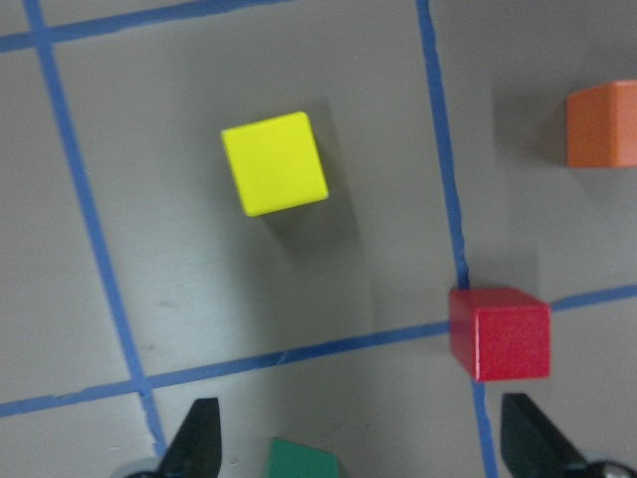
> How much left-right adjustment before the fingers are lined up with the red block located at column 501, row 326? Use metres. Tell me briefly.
Maybe 0.096 m right.
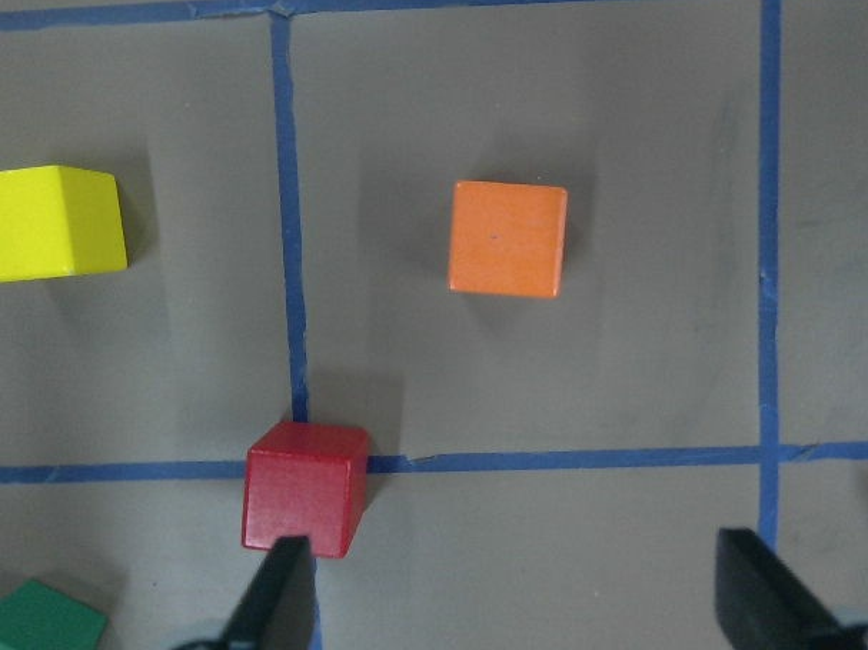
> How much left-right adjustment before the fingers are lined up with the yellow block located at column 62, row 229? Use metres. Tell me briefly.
Maybe 0.189 m left.
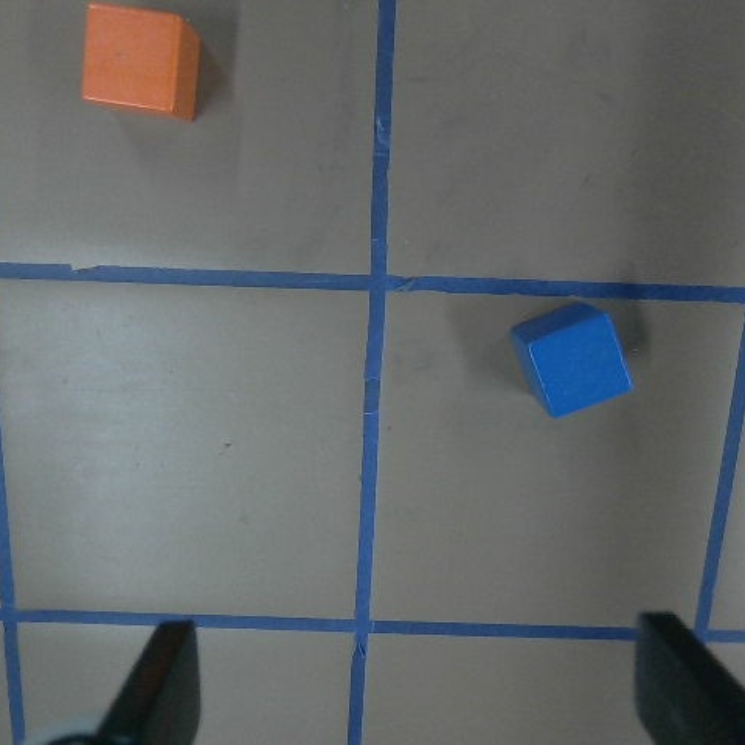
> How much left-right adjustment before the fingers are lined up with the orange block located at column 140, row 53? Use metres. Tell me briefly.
Maybe 0.126 m left.
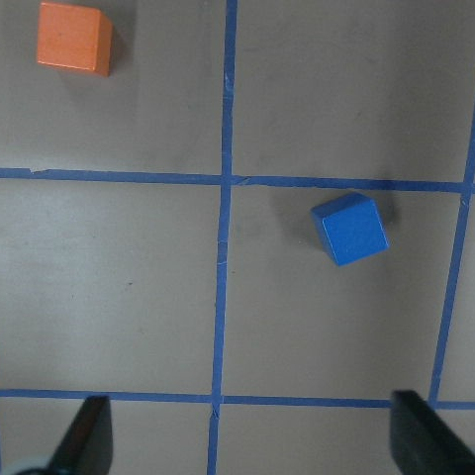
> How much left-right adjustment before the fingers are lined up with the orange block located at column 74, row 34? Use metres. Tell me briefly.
Maybe 0.126 m left.
